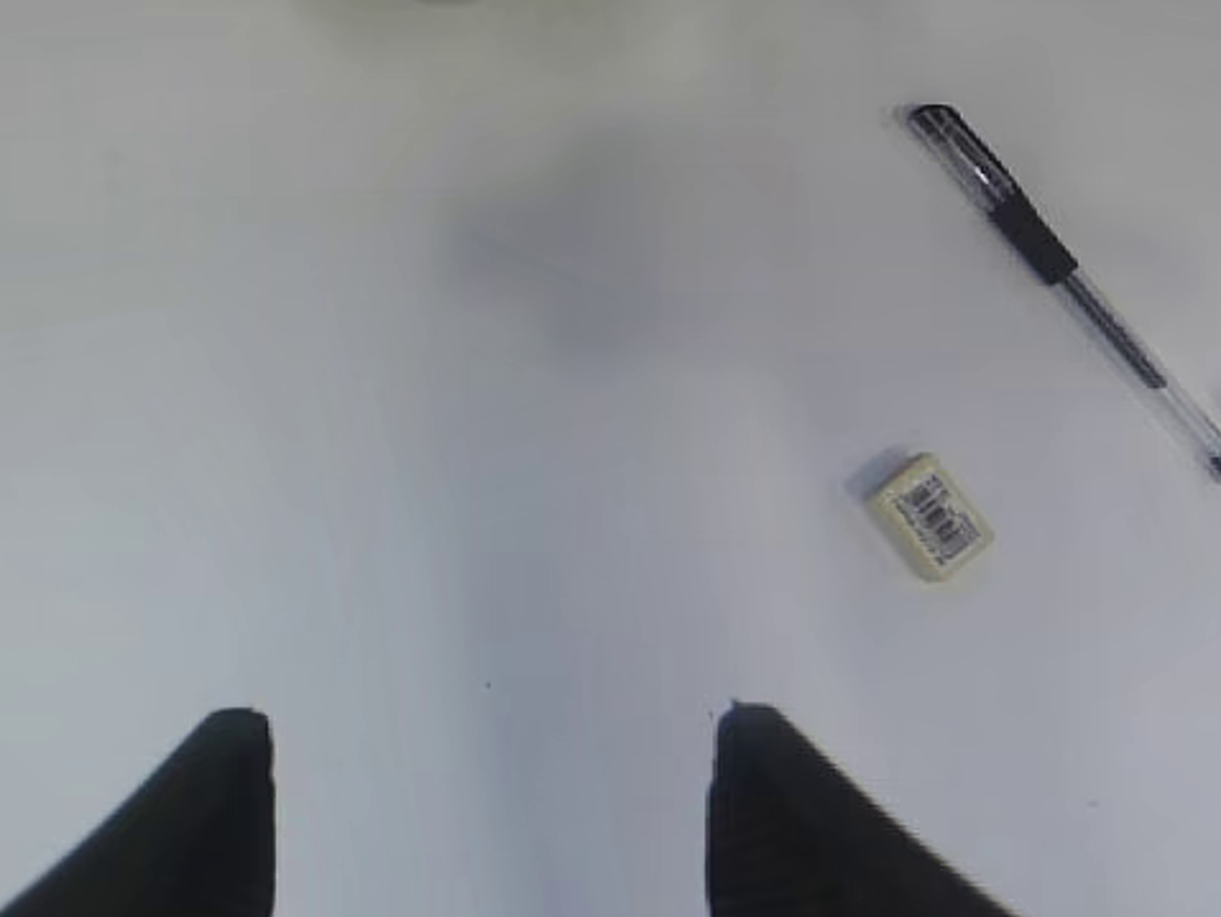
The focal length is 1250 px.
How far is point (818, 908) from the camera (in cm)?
8.9
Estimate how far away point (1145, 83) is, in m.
0.40
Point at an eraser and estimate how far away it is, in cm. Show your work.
Position in the image: (928, 519)
Opposite edges: (892, 473), (964, 565)
Apparent span = √((964 - 892)² + (565 - 473)²) = 117 px
True span ≈ 3.4 cm
Depth = focal length · true span / apparent span = 1250 · 3.4 / 117 = 36.3 cm
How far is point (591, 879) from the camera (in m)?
0.35
